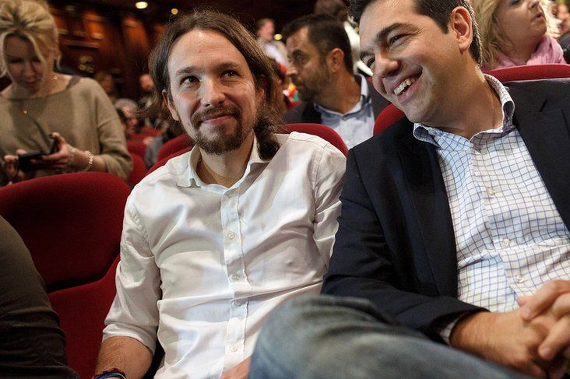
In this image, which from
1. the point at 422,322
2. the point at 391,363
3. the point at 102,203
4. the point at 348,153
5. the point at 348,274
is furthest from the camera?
the point at 102,203

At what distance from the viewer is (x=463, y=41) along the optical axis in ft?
4.23

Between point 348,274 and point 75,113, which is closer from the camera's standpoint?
point 348,274

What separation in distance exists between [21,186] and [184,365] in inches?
30.7

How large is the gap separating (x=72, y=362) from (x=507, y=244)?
1.27 meters

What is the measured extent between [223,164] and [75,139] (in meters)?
1.27

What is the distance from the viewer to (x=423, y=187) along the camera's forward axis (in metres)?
1.20

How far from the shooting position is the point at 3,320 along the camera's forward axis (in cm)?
129

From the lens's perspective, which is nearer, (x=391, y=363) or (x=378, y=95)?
(x=391, y=363)

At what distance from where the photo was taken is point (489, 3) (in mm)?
2331

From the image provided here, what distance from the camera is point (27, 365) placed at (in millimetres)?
1327

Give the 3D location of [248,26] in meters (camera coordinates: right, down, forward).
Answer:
(-0.11, -0.52, 1.68)

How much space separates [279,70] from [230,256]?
8.42 feet

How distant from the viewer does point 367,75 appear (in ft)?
10.8

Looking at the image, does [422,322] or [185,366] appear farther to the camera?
[185,366]

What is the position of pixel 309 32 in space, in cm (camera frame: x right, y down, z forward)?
(15, -97, 323)

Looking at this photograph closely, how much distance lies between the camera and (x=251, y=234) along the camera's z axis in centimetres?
134

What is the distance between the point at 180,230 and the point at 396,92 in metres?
0.65

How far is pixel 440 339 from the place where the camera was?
0.96 metres

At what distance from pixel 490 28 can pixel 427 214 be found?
1.56m

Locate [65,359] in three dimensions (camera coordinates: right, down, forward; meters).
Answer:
(-0.57, 0.45, 1.42)

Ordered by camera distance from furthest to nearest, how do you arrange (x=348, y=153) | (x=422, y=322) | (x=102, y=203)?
(x=102, y=203), (x=348, y=153), (x=422, y=322)

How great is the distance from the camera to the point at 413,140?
4.18ft
